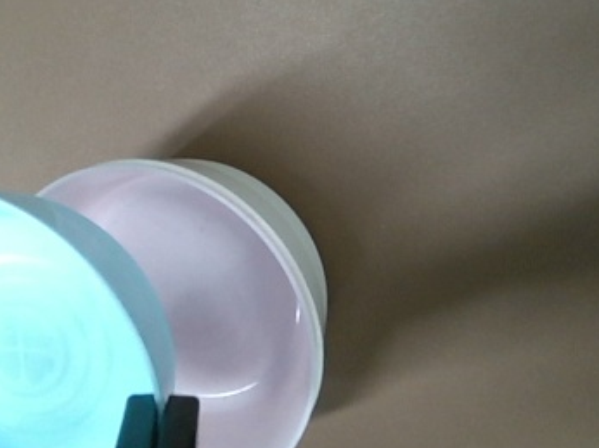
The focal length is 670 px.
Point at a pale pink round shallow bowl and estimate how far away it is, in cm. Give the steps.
Position in the image: (215, 294)
Endpoints: (141, 160), (306, 426)
Apparent size = sqrt((306 - 141)^2 + (426 - 160)^2) = 313 px
True size: about 10.8 cm
Distance = focal length * true size / apparent size = 670 * 10.8 / 313 = 23.1 cm
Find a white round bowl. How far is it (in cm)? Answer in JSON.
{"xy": [302, 251], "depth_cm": 22.4}
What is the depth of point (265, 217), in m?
0.218
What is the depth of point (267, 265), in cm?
23.7
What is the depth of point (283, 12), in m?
0.223
